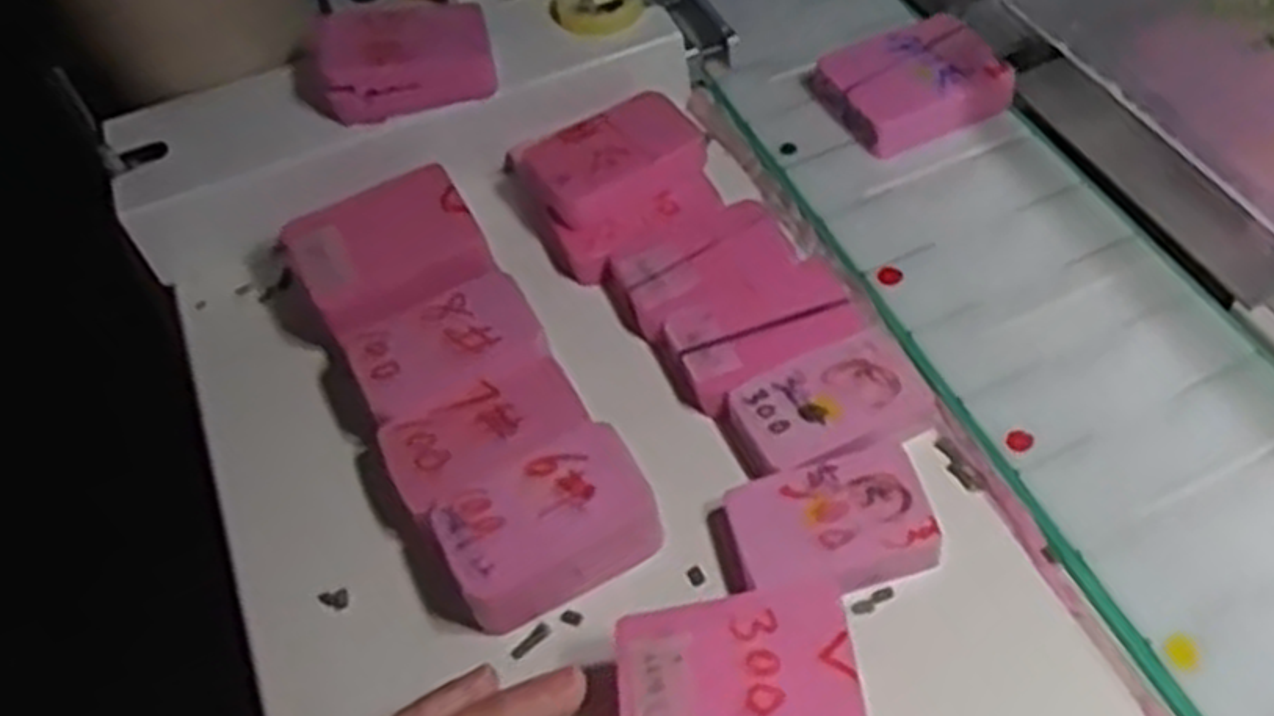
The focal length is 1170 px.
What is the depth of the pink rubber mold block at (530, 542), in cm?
40.7
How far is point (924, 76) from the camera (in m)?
0.540
